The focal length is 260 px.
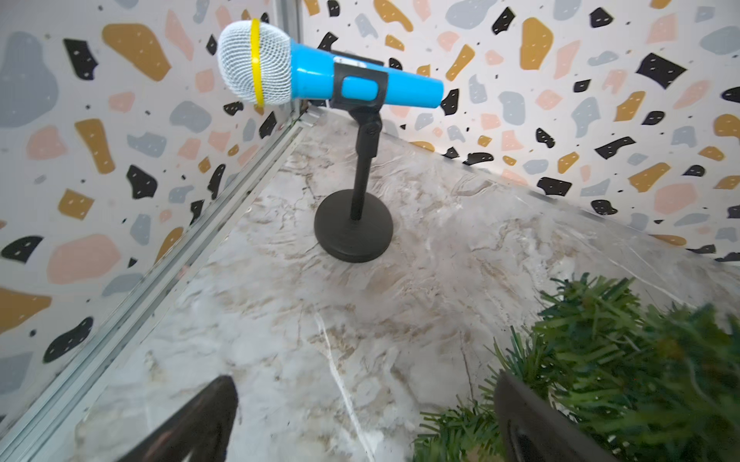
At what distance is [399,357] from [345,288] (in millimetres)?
99

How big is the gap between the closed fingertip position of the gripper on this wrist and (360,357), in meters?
0.207

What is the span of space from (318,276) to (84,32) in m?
0.300

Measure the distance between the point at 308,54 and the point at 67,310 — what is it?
0.351 m

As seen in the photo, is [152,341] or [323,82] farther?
[152,341]

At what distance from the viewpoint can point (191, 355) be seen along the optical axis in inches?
10.52

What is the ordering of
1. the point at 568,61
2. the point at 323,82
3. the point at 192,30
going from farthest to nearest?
the point at 568,61 → the point at 192,30 → the point at 323,82

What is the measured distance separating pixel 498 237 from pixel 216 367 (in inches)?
16.23

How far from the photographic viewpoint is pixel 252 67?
0.174 m

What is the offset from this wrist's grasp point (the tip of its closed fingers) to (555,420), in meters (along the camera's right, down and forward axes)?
(0.050, -0.006, -0.026)

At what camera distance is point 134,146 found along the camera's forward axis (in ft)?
0.961

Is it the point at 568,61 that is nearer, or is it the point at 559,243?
the point at 568,61

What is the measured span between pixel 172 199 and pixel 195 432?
38.1cm

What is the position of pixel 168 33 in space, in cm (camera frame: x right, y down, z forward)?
(-22.0, -21.6, 28.9)

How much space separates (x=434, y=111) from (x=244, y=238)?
367 mm

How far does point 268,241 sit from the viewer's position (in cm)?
34.6

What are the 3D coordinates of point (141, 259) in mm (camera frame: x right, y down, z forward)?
(-295, 23, 341)

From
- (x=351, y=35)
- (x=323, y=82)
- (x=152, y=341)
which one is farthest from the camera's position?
(x=351, y=35)

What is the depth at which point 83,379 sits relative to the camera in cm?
25.2

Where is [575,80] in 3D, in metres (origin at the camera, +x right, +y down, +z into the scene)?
(0.294, -0.210, 0.364)

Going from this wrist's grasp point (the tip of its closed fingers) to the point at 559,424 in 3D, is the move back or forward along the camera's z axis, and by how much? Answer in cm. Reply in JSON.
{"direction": "back", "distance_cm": 2.8}

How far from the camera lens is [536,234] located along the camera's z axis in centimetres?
42.9

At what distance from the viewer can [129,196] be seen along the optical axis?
0.305 meters

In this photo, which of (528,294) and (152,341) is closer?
(152,341)

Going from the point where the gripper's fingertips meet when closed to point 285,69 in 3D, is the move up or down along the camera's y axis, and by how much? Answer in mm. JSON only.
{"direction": "up", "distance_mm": 164}

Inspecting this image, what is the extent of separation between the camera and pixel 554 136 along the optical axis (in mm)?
424

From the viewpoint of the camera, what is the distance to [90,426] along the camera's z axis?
228 mm
